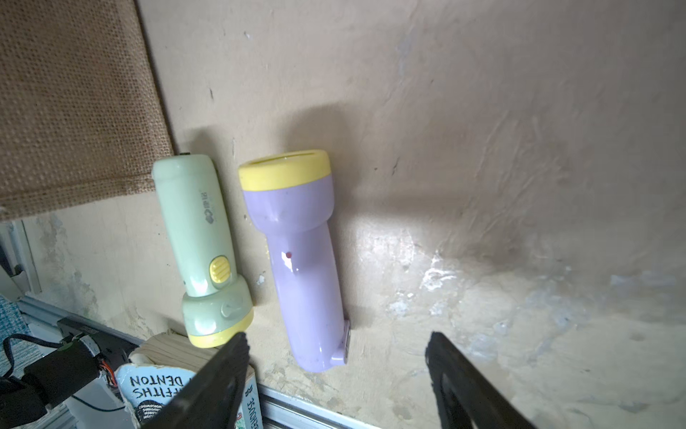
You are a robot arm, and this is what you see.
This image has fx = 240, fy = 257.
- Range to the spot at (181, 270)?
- Close to 16.1 cm.
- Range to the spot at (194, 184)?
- Close to 15.2 cm.
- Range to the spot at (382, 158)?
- Close to 12.7 cm.
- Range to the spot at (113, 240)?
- Close to 26.5 cm.
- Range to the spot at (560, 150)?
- Close to 9.9 cm.
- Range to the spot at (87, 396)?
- Close to 36.6 cm.
